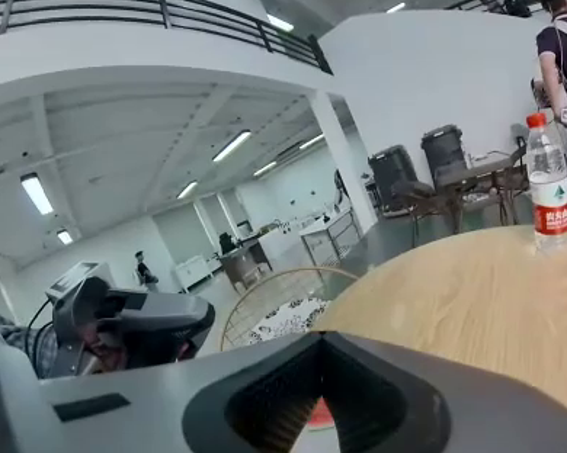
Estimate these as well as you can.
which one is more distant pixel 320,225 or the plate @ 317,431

Pixel 320,225

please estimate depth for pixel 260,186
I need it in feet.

19.1 ft

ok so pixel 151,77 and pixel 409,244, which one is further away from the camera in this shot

Pixel 409,244

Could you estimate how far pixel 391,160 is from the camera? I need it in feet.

9.3 ft

